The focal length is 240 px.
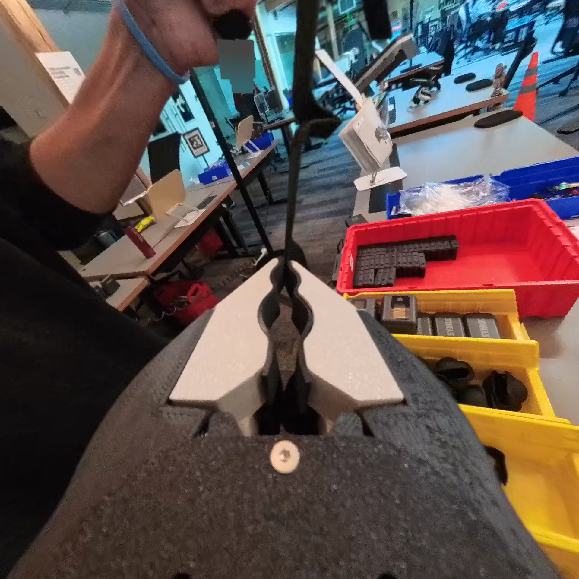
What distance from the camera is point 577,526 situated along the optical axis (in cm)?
27.0

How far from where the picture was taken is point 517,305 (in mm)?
448

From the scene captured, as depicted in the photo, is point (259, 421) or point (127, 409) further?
point (259, 421)

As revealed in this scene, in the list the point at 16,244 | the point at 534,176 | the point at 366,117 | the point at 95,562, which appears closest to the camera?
the point at 95,562

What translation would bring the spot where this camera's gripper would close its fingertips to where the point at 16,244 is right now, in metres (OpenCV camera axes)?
(-0.320, -0.037, 0.133)

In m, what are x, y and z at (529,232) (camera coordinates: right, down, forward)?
(0.546, -0.131, 0.553)

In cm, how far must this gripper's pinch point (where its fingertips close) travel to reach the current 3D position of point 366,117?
103.0

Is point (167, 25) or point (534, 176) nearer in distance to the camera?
point (167, 25)

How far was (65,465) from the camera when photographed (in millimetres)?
205

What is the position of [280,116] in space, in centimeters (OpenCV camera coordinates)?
(-15.8, -296.4, 416.4)

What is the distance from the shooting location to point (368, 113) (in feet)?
3.023

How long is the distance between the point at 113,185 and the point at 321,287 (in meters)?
0.328

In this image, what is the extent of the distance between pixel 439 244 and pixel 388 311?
31.2 cm

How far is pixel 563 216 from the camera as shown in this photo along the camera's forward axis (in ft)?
1.969

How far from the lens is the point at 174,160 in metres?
1.582

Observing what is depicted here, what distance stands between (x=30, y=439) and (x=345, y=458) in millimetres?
274

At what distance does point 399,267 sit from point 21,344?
0.655 m

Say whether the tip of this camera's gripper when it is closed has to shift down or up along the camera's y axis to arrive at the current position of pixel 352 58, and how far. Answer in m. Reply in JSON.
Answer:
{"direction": "up", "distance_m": 4.721}

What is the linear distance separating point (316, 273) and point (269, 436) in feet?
6.496

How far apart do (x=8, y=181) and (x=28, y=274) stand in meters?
0.130

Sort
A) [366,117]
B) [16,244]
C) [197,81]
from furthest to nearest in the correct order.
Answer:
1. [197,81]
2. [366,117]
3. [16,244]

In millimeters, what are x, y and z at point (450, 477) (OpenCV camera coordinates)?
(33, 38, 49)

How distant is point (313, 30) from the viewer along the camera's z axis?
8.1cm

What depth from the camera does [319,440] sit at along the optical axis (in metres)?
0.052

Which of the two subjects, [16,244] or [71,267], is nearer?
[16,244]

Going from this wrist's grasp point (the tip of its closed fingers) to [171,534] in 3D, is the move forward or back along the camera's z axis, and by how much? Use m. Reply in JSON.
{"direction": "back", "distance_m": 0.112}

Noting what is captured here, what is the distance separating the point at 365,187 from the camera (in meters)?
1.188
